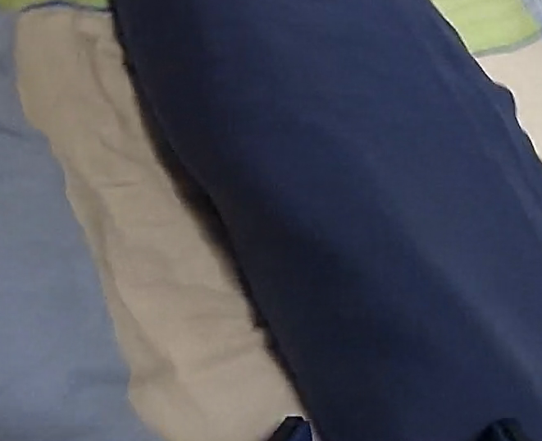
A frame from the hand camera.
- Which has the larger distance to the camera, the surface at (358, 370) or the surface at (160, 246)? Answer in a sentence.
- From the camera's viewpoint, the farther of the surface at (358, 370) and the surface at (160, 246) is the surface at (160, 246).
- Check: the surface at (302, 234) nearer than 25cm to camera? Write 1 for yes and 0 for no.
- 1
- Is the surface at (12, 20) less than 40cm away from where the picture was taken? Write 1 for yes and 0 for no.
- 1
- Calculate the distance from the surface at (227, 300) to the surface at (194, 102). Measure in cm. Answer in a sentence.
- The direct distance between the surface at (227, 300) and the surface at (194, 102) works out to 5.7cm.
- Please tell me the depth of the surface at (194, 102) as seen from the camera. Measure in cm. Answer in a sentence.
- The scene depth at the surface at (194, 102) is 17.6cm.
